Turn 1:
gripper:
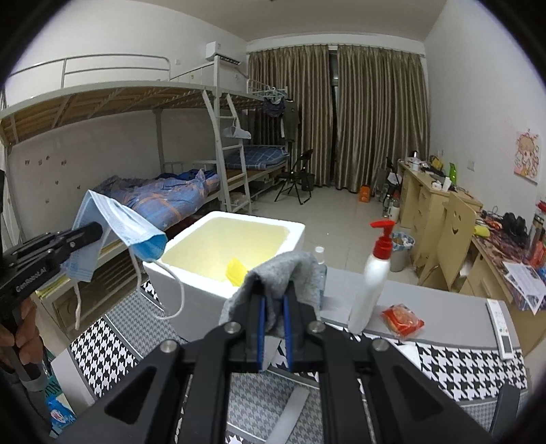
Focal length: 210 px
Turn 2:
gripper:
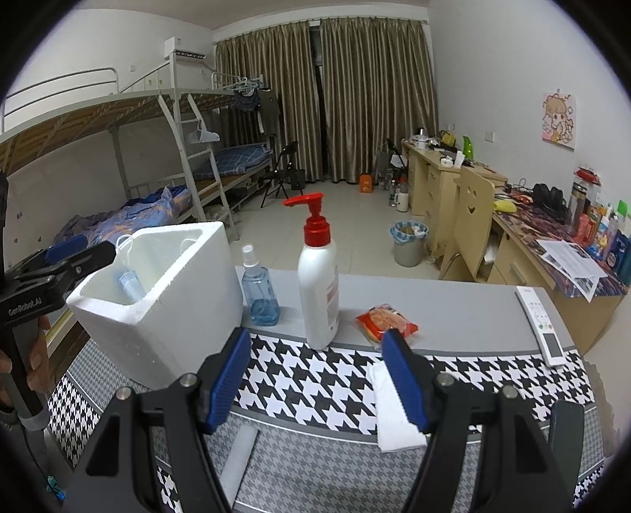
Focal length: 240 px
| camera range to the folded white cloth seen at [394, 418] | 21 cm |
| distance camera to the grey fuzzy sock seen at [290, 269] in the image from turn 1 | 11 cm |
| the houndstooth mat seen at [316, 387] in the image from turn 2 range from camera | 27 cm |
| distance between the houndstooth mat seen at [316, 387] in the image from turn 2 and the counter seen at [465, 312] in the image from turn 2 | 27 cm |
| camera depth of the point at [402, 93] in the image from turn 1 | 238 cm |
